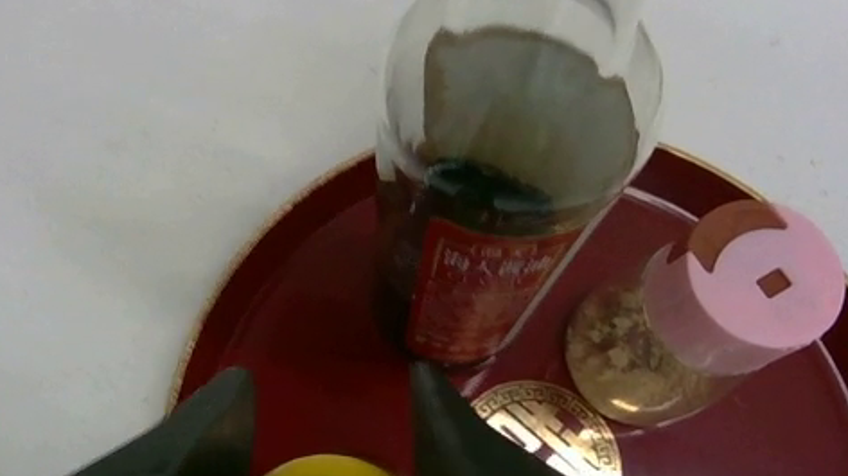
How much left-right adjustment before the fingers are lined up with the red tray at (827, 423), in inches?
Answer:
That's 8.1 in right.
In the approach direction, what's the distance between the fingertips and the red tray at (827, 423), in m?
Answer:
0.065 m more.
